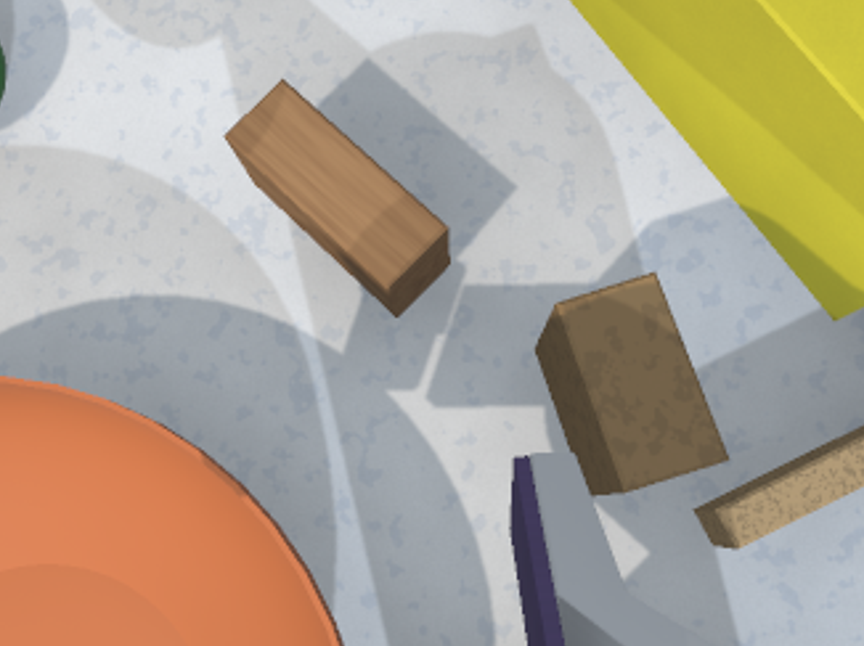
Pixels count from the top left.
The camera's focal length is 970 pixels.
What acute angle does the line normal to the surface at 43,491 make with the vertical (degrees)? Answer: 33°.
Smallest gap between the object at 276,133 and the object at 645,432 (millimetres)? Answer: 29 millimeters.
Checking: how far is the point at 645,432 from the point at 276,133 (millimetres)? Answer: 101 millimeters.
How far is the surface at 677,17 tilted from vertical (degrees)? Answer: 0°.
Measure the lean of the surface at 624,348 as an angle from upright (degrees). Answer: 90°.
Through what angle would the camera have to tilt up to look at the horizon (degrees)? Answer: 79°.
